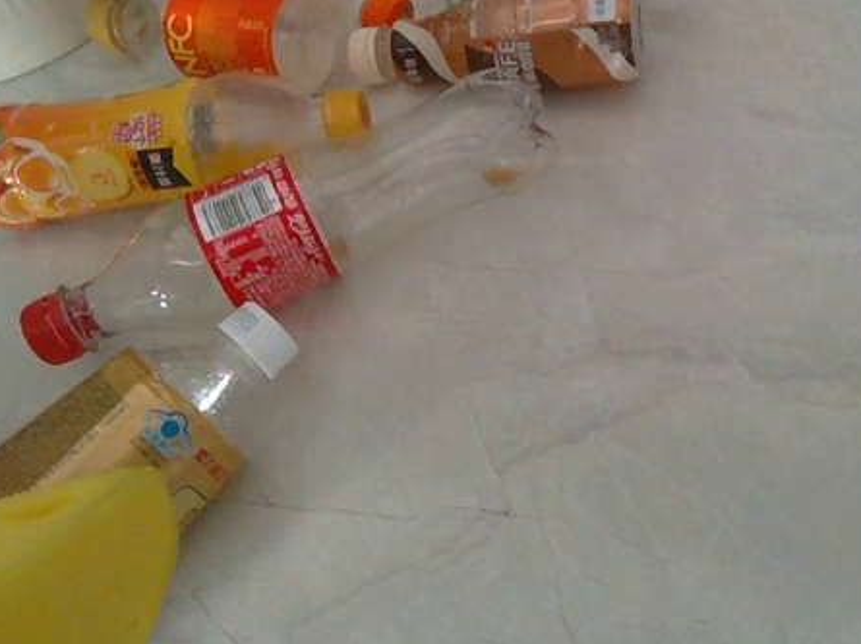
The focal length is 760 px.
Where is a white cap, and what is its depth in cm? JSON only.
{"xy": [252, 329], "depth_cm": 30.1}
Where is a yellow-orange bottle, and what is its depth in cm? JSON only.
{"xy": [16, 165], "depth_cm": 35.9}
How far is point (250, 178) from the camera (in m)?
0.33
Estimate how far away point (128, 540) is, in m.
0.09
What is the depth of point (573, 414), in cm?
31.5
